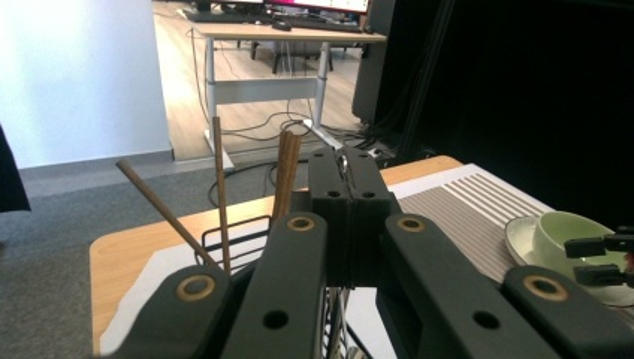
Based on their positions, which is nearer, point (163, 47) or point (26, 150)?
point (26, 150)

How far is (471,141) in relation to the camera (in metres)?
1.665

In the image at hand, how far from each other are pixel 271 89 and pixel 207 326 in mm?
2112

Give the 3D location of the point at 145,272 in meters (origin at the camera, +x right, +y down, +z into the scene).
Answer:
(-0.216, 0.119, 0.408)

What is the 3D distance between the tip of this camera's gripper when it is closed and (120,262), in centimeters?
44.5

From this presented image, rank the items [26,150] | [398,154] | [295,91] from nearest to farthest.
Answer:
[26,150], [398,154], [295,91]

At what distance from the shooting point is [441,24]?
5.059 ft

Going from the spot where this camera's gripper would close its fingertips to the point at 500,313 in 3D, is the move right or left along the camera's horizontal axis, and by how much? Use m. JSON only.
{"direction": "right", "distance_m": 0.019}

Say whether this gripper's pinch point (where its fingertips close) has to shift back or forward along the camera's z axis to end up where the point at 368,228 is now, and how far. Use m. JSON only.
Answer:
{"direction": "back", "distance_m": 0.023}

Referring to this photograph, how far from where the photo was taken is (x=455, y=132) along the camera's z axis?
176.6cm

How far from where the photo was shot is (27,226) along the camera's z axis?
4.260 feet

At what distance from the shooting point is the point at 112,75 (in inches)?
56.91

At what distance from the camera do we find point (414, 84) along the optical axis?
5.908 feet

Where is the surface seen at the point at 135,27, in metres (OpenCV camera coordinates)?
(-0.785, -0.657, 1.395)

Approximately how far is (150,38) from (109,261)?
4.360 feet

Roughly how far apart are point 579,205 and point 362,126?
1574 mm

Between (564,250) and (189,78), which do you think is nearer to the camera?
(564,250)

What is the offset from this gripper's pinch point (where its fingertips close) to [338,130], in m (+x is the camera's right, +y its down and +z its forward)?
(0.158, -0.367, 2.340)

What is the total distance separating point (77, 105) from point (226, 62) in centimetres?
242.0

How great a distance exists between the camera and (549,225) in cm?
50.5

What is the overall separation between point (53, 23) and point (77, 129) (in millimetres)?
452

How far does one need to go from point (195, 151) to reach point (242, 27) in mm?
768

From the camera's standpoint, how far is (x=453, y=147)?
5.839 feet

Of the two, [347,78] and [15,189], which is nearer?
[15,189]

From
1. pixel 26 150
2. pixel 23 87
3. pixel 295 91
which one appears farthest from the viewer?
pixel 295 91

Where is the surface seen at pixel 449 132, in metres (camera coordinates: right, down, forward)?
(0.744, -0.263, 1.812)

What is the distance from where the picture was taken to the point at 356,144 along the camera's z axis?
227.8cm
